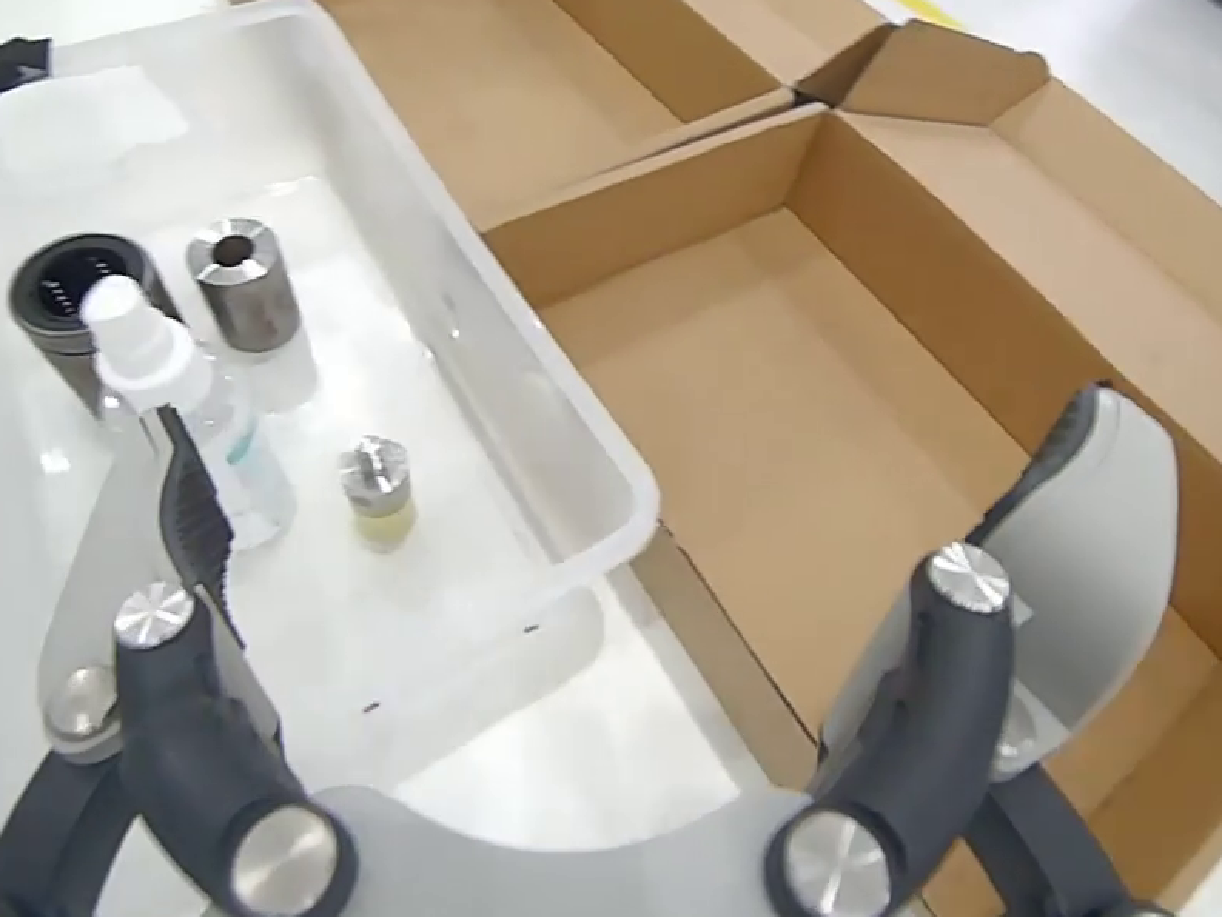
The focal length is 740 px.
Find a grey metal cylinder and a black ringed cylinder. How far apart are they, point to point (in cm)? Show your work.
Grey metal cylinder: pixel (245, 287), depth ≈ 30.9 cm
Black ringed cylinder: pixel (65, 299), depth ≈ 29.0 cm
Offset in the image plane ≈ 6.4 cm
Depth offset = 30.9 - 29.0 = 1.9 cm
Distance = sqrt(offset in the image plane^2 + depth offset^2) = sqrt(6.4^2 + 1.9^2) = 6.7 cm
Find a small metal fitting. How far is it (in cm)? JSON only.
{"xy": [376, 486], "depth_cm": 26.9}
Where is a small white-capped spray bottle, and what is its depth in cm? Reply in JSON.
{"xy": [165, 379], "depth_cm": 20.5}
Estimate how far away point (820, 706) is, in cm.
27.9
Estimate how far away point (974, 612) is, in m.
0.08
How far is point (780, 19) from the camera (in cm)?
58.1
